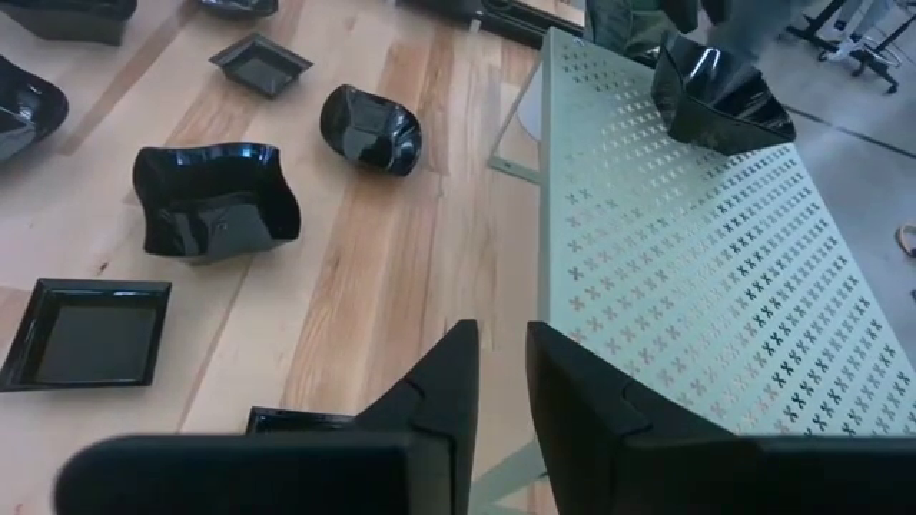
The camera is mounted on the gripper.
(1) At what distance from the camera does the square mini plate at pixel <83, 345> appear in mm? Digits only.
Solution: 240
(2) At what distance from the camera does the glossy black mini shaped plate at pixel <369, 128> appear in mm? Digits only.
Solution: 389
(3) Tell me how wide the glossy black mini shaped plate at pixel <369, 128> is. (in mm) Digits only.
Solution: 87
